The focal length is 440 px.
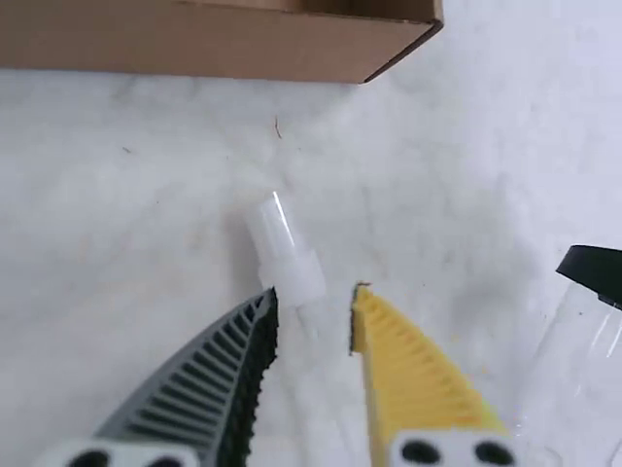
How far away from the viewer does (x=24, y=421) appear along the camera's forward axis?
139 millimetres

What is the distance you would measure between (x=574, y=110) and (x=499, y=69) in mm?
64

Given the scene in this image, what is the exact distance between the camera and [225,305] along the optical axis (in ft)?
0.558

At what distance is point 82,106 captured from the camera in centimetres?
15.9

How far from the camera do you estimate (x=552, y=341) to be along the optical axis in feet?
0.773

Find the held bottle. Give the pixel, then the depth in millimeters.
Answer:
[573, 370], 234 millimeters

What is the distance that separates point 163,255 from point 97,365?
0.043m

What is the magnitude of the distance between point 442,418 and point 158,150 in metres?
0.136

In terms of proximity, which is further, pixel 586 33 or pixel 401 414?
pixel 586 33

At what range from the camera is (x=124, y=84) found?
0.544 ft

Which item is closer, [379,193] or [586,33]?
[379,193]

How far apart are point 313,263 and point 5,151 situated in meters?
0.114

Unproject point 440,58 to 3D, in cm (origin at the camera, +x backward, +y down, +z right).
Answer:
(-23.4, -9.3, 6.8)

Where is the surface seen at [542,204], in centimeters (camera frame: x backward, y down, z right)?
(-25.1, -1.7, 13.2)

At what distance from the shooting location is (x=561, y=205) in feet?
0.845

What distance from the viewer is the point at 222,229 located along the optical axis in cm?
17.3

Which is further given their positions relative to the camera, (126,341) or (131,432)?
(126,341)

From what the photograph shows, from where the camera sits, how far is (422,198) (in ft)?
0.711
